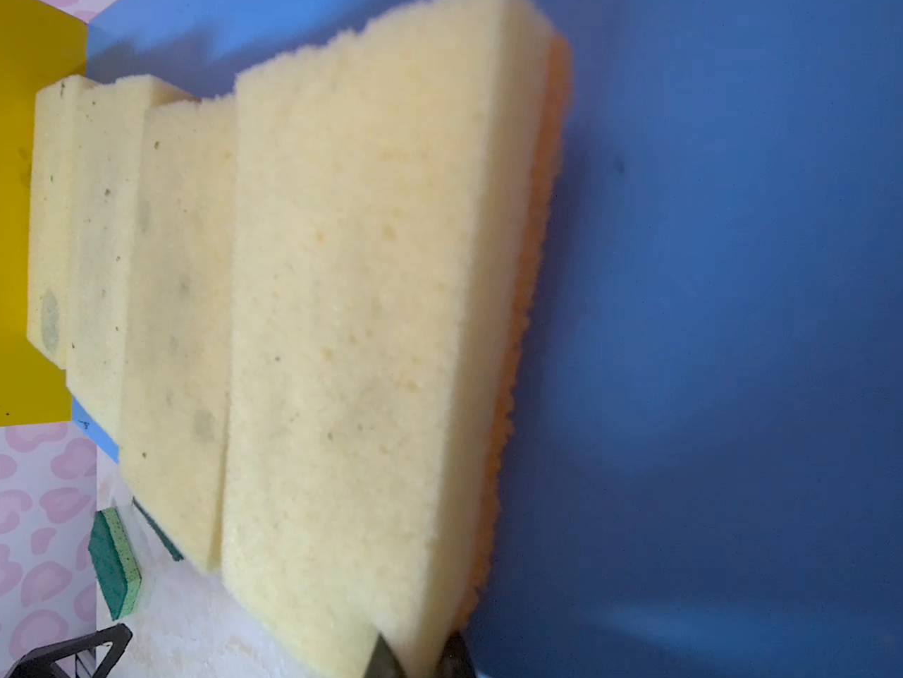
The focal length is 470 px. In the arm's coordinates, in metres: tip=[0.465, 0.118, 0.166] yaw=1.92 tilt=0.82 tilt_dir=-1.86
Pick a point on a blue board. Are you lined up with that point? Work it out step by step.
Blue board: at (790, 606)
Spot straight below the gripper: (445, 632)
Error right in the picture ~ 0.059 m
Error up in the picture ~ 0.022 m
Picture right, in the arm's axes = (cos(yaw), sin(yaw)) = (cos(1.92), sin(1.92)) = (-0.342, 0.940)
Picture up, in the arm's axes = (-sin(yaw), cos(yaw)) = (-0.940, -0.342)
Move = error right * picture right + error up * picture up = 0.059 * (-0.342, 0.940) + 0.022 * (-0.940, -0.342) = (-0.041, 0.048) m
Goal = tip + move = (0.465, 0.118) + (-0.041, 0.048) = (0.424, 0.166) m
Distance to move = sqrt((-0.041)**2 + 0.048**2) = 0.063 m
Lined up (within 0.02 m)? 0.063 >= 0.02, so no
